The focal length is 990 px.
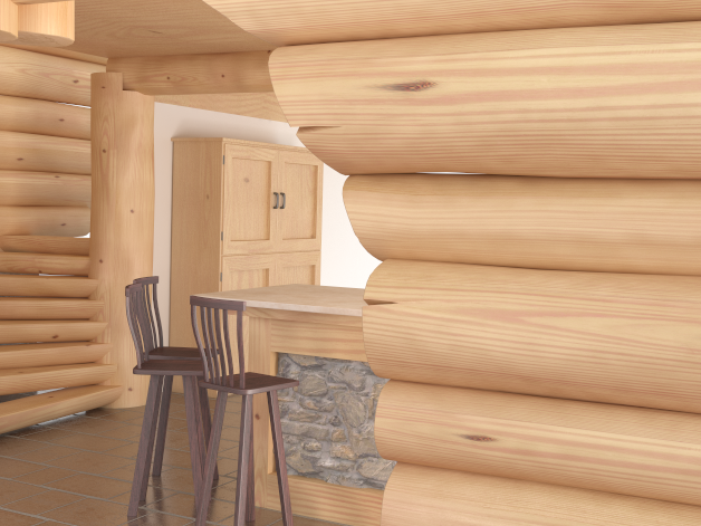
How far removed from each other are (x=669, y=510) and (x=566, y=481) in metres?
0.35

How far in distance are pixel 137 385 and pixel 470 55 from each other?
6.11m

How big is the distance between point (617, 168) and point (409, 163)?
76 cm

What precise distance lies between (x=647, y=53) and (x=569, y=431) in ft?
4.17

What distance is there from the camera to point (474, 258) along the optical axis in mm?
3602

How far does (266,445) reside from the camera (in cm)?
595

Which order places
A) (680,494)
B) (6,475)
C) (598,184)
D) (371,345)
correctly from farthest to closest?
1. (6,475)
2. (371,345)
3. (598,184)
4. (680,494)

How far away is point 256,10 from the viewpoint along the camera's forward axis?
392 cm

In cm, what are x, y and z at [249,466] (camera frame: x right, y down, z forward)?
(-57, 115, 564)

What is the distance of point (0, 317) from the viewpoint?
336 inches

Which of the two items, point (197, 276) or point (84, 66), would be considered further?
point (84, 66)

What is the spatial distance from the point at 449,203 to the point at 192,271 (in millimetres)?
6020

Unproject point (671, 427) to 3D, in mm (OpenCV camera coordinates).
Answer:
(1042, 532, 3190)

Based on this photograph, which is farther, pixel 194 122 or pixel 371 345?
pixel 194 122

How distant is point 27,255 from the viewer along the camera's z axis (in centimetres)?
884

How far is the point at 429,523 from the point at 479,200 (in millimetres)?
1171

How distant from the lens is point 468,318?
3.45 m

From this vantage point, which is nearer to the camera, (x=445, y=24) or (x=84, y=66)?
(x=445, y=24)

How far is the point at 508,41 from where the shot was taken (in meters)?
3.39

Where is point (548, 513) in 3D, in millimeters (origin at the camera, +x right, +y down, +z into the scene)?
(676, 852, 3368)

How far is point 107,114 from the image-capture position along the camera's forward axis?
8601 millimetres

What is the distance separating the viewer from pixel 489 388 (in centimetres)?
357

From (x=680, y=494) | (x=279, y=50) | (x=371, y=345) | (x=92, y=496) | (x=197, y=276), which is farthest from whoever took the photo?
(x=197, y=276)
